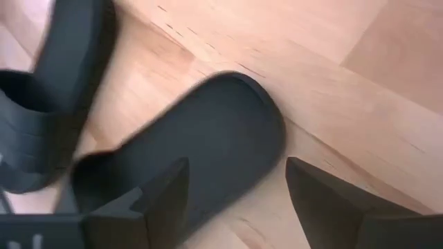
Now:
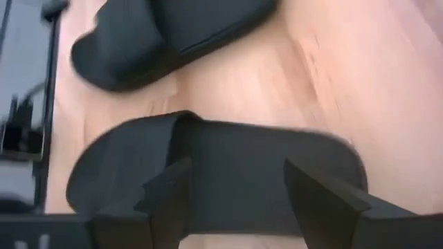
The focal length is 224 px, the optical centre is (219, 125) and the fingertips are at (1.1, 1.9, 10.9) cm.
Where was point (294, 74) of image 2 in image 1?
[165, 50]
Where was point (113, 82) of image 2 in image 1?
[41, 177]
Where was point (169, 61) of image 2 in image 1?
[67, 126]
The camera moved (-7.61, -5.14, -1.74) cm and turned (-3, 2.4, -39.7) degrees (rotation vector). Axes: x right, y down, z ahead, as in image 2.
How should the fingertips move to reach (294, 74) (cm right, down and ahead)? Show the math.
In image 1: (165, 50)
Lens distortion: small
Without the rotation = (165, 50) rotated by (3, -2.4, 39.7) degrees = (221, 16)
Shift in x = 221 - 294 = -73 px
Pixels from centre = 221 - 219 = 2 px
Depth = (focal length · move right - pixels from centre · move ahead) / shift = (224 · (-7.61) - 2 · (-1.74)) / (-73) = (-1704.64 - (-3.48)) / (-73) = -1701.16 / (-73) = 23.3 cm
Right of the camera = (x - centre x) · depth / focal length = (294 - 219) · 23.3 / 224 = 7.8 cm
Down from the camera = (y - centre y) · depth / focal length = (74 - 125) · 23.3 / 224 = -5.3 cm
From the fingertips = (right, down, depth) - fingertips = (7.8, -5.3, 23.3) - (1.1, 1.9, 10.9) = (6.7, -7.2, 12.4) cm
Between the fingers? no
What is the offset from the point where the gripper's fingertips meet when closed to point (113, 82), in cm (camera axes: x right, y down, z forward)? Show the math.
In image 1: (41, 177)
Lens distortion: small
Without the rotation = (41, 177) rotated by (3, -2.4, 39.7) degrees = (37, 34)
Shift in x = 37 - 113 = -76 px
Pixels from centre = 37 - 219 = -182 px
Depth = (focal length · move right - pixels from centre · move ahead) / shift = (224 · (-7.61) - (-182) · (-1.74)) / (-76) = (-1704.64 - 316.68) / (-76) = -2021.32 / (-76) = 26.6 cm
Right of the camera = (x - centre x) · depth / focal length = (113 - 219) · 26.6 / 224 = -12.6 cm
Down from the camera = (y - centre y) · depth / focal length = (82 - 125) · 26.6 / 224 = -5.1 cm
From the fingertips = (right, down, depth) - fingertips = (-12.6, -5.1, 26.6) - (1.1, 1.9, 10.9) = (-13.7, -7.0, 15.7) cm
Between the fingers? no
